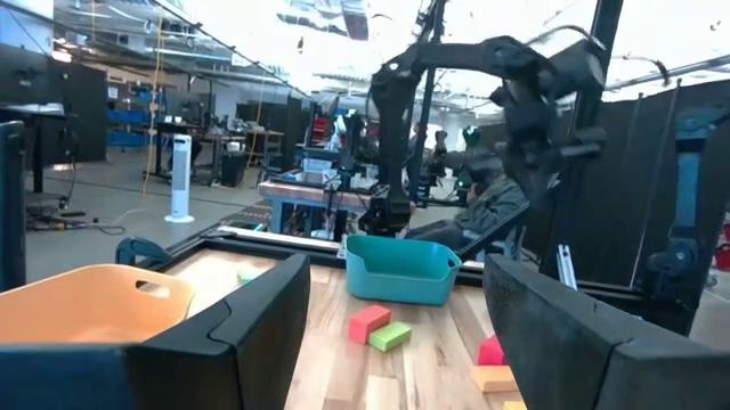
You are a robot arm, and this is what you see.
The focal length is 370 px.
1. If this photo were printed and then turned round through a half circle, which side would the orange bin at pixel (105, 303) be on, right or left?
right
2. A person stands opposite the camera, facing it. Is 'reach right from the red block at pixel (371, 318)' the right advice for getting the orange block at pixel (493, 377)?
no
